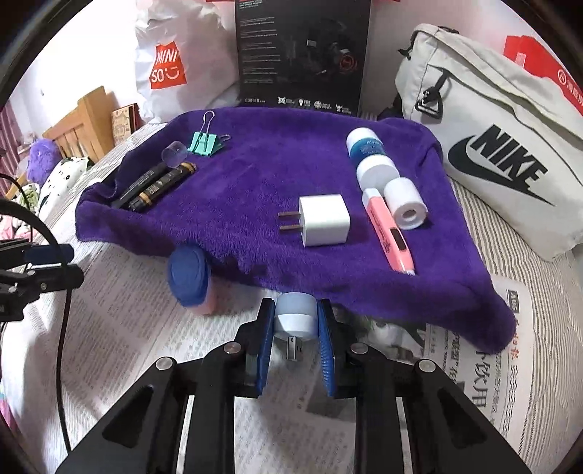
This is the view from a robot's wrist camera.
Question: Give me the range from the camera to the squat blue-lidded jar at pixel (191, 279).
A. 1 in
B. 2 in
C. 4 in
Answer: C

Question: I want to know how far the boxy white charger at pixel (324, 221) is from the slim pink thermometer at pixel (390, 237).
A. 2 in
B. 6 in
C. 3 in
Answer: A

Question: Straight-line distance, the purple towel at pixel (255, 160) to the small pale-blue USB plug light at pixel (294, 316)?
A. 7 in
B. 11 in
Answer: A

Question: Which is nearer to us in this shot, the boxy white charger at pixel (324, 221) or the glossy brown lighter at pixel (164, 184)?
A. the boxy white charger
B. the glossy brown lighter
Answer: A

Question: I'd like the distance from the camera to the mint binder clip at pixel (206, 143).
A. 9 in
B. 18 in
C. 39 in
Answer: A

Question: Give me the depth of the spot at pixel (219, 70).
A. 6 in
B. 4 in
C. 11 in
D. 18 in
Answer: C

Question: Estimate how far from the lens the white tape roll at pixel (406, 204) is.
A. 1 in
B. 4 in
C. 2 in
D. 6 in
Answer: D

